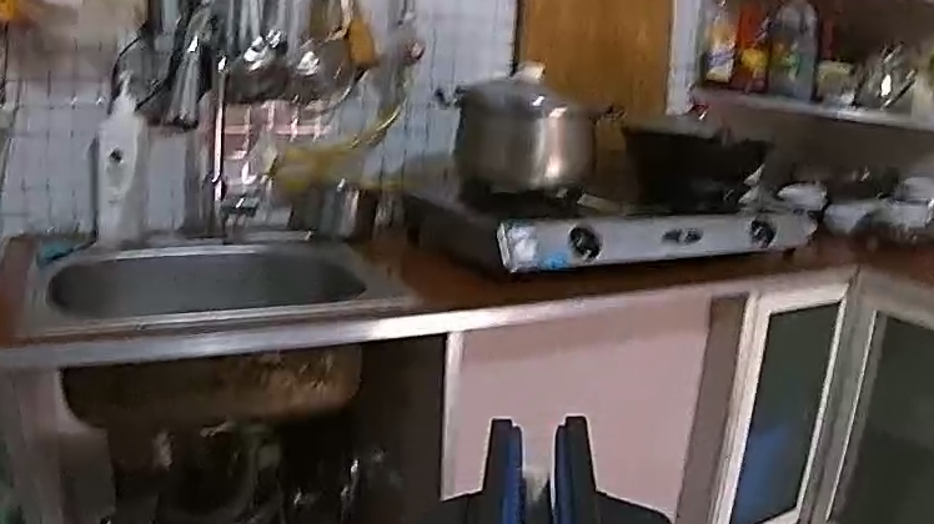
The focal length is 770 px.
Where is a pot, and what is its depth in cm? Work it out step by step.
Pixel: (526, 137)
Edge pixels: (455, 151), (600, 117)
Apparent size = √((600 − 455)² + (151 − 117)²) = 149 px
Actual size ≈ 24.9 cm
Distance from the camera = focal length × actual size / apparent size = 770 × 24.9 / 149 = 128.7 cm
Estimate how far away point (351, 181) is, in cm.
139.1
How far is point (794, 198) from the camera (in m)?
1.97
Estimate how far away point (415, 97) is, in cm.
149.7
